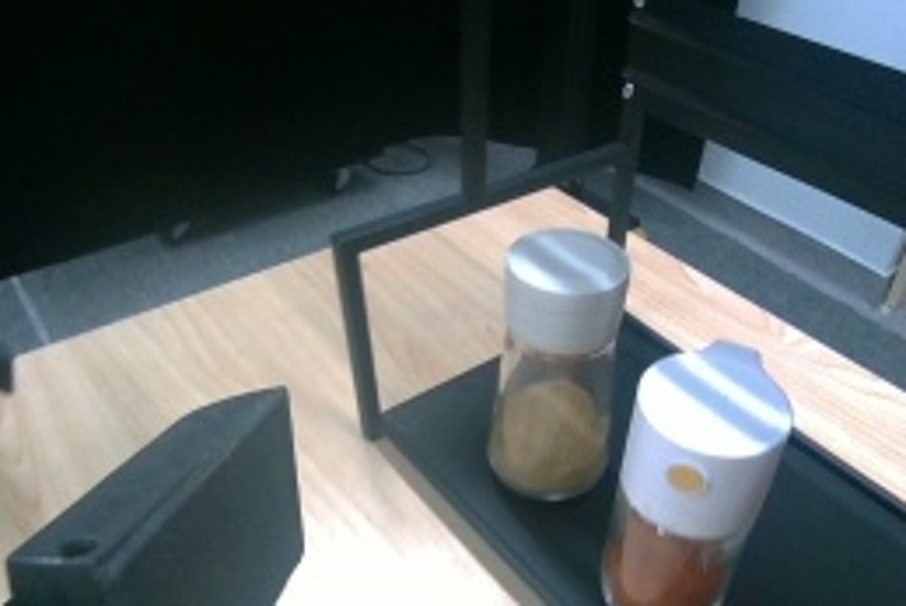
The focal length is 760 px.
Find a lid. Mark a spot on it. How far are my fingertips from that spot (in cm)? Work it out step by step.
Where the fingertips would meet: at (615, 416), depth ≈ 11.2 cm
Lid: at (564, 260), depth ≈ 35.2 cm
Forward = object depth - fingertip depth = 35.2 - 11.2 = 24.0 cm
Right of the fingertips ≈ -0.4 cm
Down from the fingertips ≈ -5.8 cm
Total distance = sqrt(forward^2 + right^2 + down^2) = sqrt(24.0^2 + (-0.4)^2 + (-5.8)^2) = 24.7 cm
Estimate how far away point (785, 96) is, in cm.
36.7
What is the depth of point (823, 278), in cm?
185.5
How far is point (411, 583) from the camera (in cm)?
40.4
